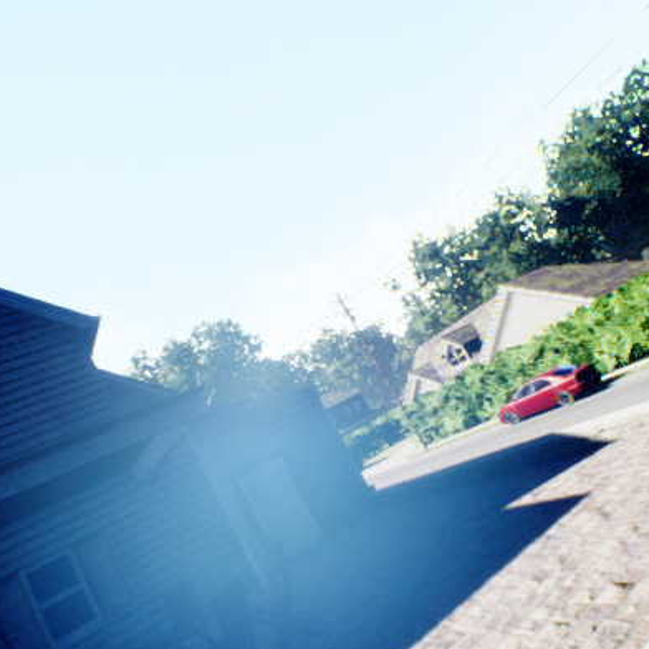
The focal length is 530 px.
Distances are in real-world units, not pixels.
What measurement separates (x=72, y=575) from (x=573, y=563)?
370 inches

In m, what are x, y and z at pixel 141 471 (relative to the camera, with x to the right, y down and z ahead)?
(-3.83, 3.07, 10.36)

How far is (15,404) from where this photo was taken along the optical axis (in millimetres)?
10426

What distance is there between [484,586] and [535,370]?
27401 mm

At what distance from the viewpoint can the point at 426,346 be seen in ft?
182

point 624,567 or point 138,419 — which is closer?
point 624,567

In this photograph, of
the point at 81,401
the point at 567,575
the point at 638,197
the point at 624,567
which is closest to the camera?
the point at 624,567

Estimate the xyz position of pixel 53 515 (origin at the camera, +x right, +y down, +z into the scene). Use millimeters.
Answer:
(-5526, 3899, 9784)

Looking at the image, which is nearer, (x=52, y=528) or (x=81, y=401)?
(x=52, y=528)

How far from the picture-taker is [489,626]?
4249 millimetres

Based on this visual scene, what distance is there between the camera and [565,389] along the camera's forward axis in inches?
963

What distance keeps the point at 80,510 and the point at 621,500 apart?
9.43 metres

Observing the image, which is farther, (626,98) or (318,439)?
(626,98)

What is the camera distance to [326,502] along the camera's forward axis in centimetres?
1287

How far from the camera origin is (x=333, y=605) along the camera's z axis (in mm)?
6750

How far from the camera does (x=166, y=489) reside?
36.5 ft

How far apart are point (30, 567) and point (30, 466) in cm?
512

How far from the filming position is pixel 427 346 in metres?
55.2

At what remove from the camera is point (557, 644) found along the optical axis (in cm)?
357

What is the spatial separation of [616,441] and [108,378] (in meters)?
18.6

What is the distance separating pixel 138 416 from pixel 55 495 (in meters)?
4.26

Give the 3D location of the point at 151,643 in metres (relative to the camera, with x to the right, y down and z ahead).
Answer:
(-3.47, 6.42, 9.56)

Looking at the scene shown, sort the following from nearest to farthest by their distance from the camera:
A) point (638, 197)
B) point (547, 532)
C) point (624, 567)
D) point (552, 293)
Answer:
point (624, 567) < point (547, 532) < point (552, 293) < point (638, 197)
